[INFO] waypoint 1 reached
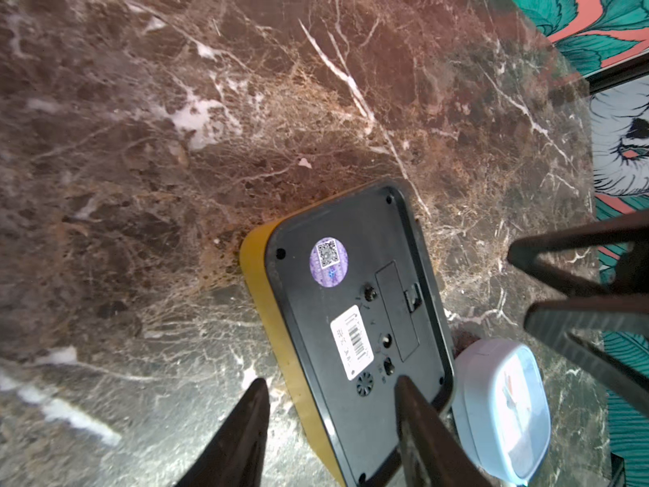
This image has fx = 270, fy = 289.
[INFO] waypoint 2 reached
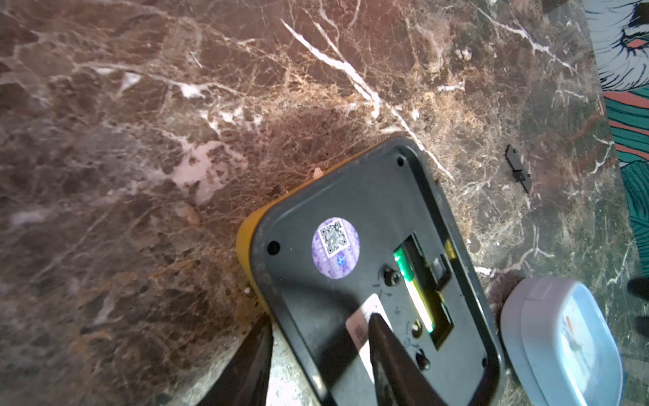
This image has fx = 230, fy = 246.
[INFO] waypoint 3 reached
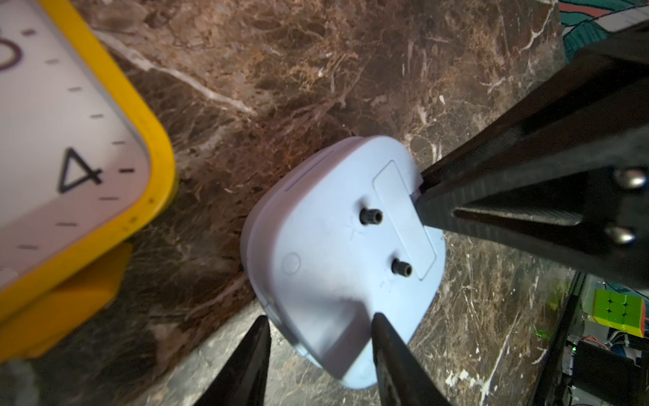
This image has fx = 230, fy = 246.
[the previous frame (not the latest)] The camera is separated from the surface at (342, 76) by 0.152 meters.
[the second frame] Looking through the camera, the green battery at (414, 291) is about 0.114 meters away.
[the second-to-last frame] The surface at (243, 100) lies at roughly 0.120 meters from the camera.
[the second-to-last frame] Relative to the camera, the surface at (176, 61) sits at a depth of 0.107 meters.
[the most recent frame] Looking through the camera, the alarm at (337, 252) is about 0.088 meters away.
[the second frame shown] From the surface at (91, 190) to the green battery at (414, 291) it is 0.147 meters.
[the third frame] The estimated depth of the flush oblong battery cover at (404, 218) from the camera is 0.108 meters.
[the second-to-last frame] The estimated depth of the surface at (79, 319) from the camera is 0.084 meters.
